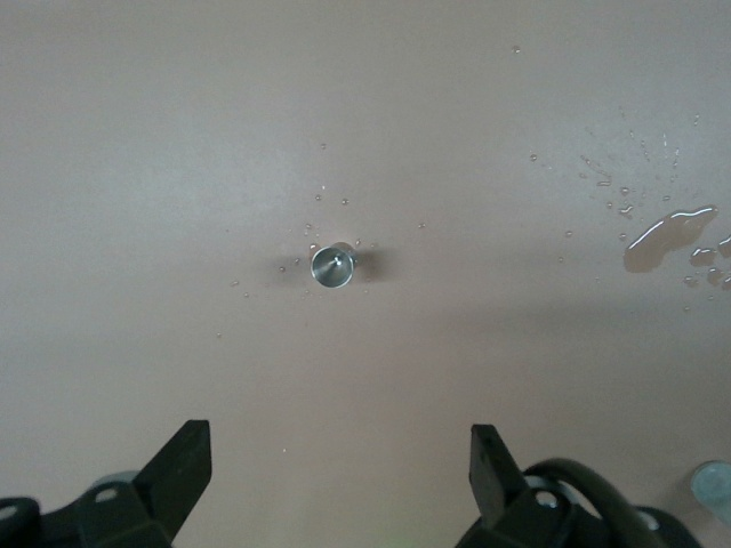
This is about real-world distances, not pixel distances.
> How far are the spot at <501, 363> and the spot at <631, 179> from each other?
That's roughly 31.0 cm.
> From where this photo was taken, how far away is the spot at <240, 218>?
About 61.7 cm.
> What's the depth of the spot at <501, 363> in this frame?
About 64.2 cm.
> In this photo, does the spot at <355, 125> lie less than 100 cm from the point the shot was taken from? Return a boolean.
True
